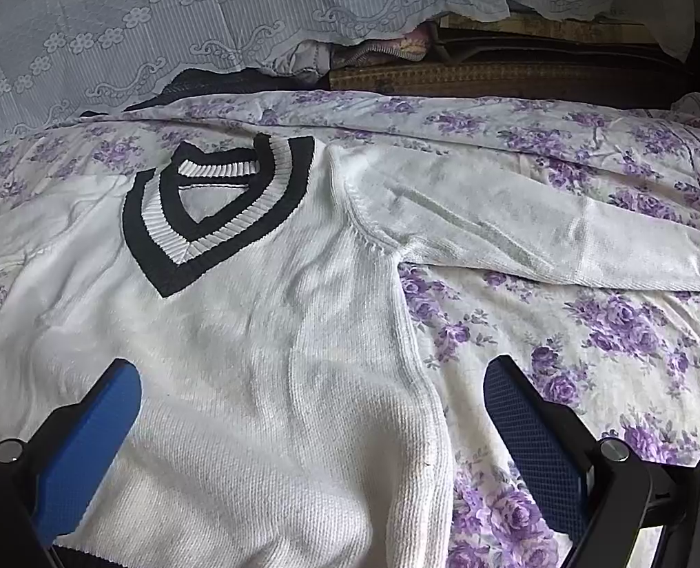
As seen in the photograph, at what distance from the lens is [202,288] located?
299 millimetres

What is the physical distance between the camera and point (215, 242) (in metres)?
0.341

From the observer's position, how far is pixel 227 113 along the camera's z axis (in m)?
0.489

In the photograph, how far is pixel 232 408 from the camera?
0.717 feet

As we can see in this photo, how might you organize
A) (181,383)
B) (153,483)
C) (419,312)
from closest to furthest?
(153,483) → (181,383) → (419,312)

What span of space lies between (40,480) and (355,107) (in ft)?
1.520

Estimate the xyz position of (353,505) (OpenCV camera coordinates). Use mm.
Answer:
(3, 97, 168)

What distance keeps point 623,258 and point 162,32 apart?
0.730 meters

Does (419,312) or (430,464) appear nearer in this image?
(430,464)

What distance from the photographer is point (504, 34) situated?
564mm

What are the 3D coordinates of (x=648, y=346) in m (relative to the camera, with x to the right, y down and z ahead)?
(0.190, 0.044, 0.219)

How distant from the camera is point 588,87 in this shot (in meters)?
0.589

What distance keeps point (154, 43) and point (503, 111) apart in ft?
1.898

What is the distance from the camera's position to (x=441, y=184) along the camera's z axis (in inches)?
14.46

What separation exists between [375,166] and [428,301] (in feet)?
0.572

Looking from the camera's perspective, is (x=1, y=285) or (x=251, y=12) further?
(x=251, y=12)

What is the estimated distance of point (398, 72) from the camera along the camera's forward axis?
1.979 ft

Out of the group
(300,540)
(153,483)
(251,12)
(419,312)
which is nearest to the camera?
(300,540)

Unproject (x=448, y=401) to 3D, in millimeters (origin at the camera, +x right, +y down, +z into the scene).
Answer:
(54, 64, 220)

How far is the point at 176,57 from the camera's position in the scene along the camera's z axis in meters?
0.609

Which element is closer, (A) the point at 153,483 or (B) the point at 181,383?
(A) the point at 153,483

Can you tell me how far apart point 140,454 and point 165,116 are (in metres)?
0.500

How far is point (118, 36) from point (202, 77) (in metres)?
0.181
